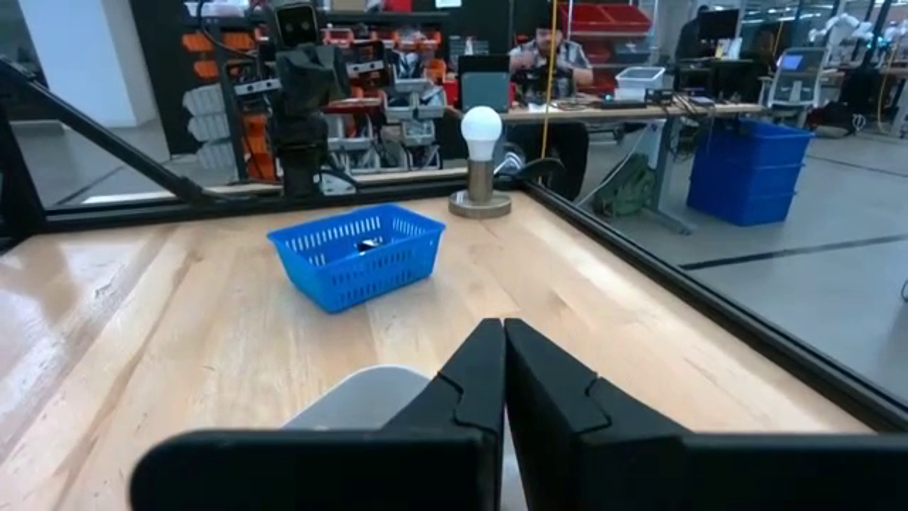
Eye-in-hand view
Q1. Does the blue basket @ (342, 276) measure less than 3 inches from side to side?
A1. no

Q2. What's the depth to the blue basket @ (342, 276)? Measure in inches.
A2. around 16.5 inches

